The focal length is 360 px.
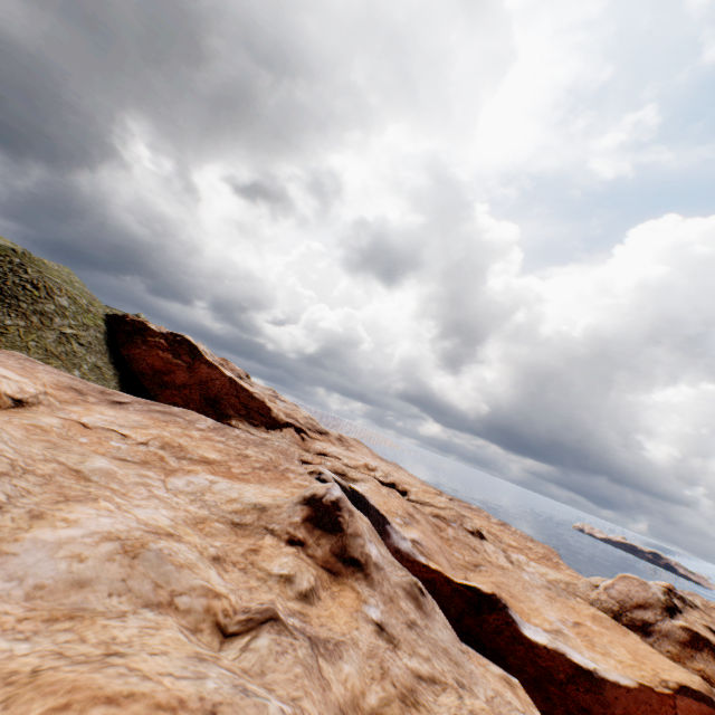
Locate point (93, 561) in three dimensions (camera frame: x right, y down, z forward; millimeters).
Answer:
(-6727, 5191, 9102)

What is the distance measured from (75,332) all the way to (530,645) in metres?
45.9

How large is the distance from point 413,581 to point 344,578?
14.8 ft

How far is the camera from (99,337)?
39500 mm

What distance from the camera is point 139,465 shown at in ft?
62.3

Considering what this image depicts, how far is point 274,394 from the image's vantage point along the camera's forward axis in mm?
66312

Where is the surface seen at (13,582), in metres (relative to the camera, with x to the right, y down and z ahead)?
(-7.40, 4.85, 7.70)

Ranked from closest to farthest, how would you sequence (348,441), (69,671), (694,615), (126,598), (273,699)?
(69,671) < (273,699) < (126,598) < (694,615) < (348,441)

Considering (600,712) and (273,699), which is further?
(600,712)

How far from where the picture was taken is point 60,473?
517 inches

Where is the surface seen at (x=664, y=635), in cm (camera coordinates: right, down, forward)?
(2820, 2553, 3288)

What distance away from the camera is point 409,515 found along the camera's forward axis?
28297mm

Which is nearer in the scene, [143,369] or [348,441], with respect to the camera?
[143,369]

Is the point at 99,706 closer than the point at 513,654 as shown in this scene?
Yes

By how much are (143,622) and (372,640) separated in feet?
26.7

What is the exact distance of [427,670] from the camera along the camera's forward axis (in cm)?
1284

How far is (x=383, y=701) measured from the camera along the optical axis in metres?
10.4

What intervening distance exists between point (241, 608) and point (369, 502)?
54.5 ft

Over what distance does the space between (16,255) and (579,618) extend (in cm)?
6224

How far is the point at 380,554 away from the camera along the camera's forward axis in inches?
757

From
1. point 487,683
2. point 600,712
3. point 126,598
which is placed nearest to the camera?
point 126,598

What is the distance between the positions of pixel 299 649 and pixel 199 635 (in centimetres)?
264

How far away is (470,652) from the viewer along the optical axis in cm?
1684
